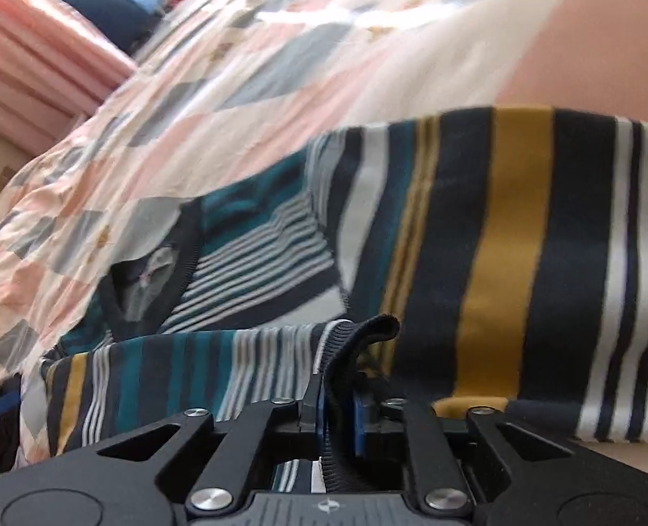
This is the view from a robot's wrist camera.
Question: Quick sanity check: the sweater at (502, 252) more than 200 mm out from the camera? Format: JSON
Answer: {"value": false}

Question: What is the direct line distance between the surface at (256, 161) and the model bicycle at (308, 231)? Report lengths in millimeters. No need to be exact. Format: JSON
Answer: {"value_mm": null}

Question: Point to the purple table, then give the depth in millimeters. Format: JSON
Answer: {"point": null, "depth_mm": null}

